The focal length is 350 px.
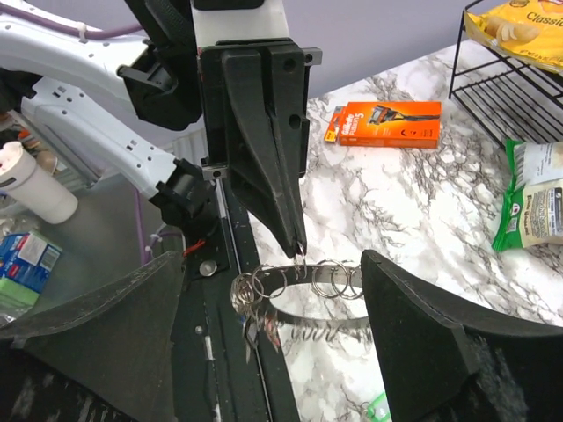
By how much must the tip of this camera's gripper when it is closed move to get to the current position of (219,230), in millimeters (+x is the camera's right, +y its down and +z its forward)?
(-108, 12, 464)

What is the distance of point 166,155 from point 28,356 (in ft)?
1.592

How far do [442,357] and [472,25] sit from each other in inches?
22.00

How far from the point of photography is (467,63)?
71.8 cm

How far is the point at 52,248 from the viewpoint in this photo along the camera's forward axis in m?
0.666

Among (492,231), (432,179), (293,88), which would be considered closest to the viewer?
(293,88)

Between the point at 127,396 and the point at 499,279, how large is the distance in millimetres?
488

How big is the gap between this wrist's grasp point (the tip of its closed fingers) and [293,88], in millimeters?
112

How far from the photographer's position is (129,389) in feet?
0.319

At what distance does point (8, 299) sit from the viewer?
0.591 meters

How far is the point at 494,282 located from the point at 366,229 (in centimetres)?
18.8

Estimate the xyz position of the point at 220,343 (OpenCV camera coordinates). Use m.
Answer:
(-0.092, 0.189, 0.499)

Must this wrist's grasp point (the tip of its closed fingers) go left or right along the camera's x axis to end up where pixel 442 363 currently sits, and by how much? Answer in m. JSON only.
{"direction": "right", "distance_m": 0.039}

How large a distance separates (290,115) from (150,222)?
53.9 cm

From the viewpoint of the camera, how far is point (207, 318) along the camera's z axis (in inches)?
20.62

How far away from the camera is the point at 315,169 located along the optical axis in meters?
0.651

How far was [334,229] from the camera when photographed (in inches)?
22.17

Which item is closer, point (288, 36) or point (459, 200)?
point (288, 36)

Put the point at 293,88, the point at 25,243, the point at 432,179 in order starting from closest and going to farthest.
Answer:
the point at 293,88, the point at 432,179, the point at 25,243

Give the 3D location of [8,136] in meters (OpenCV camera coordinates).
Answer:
(-1.606, -0.444, 1.990)

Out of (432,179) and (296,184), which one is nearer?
(296,184)

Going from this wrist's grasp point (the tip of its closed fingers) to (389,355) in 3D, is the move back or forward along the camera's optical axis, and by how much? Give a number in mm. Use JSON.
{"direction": "back", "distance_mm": 41}

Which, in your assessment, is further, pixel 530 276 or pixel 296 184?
pixel 530 276

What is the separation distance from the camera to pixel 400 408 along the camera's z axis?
99mm

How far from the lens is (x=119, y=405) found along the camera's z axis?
0.091 meters

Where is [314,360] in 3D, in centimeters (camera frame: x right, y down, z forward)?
(4.0, 19.5, 45.3)

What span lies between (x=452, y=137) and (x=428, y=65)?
0.230m
